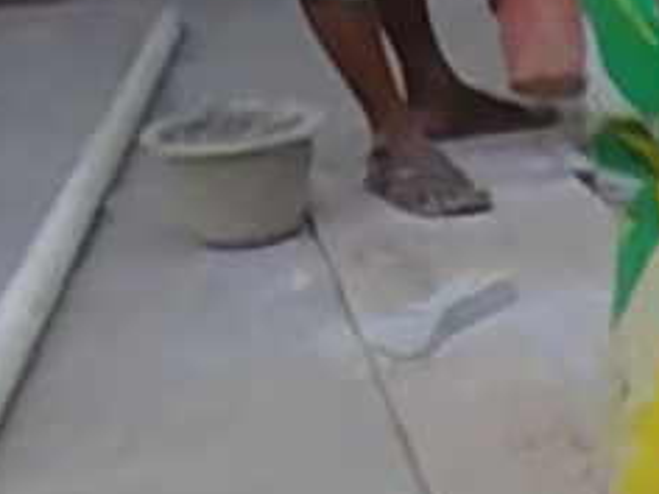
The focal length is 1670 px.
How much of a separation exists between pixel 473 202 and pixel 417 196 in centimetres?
10.2

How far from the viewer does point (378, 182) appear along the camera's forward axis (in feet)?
8.078

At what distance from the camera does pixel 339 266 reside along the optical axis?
7.564 ft

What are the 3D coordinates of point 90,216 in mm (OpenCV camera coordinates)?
(-322, -42, 2292)

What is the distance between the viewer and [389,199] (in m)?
2.370

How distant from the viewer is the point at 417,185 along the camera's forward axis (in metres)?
2.389

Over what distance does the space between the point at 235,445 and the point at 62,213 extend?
0.641m

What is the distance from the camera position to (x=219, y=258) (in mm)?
2205

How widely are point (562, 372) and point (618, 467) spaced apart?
2.111ft

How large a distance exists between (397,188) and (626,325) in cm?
122.3

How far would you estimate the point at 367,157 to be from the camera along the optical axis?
7.927 ft

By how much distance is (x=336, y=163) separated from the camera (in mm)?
2368

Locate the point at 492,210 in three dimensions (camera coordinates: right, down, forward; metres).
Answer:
(0.228, -0.051, 2.317)

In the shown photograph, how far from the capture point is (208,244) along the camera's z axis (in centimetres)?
222.7

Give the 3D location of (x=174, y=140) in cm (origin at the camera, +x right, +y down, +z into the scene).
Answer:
(-20.2, -13.9, 221.3)

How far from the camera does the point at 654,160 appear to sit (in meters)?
1.171
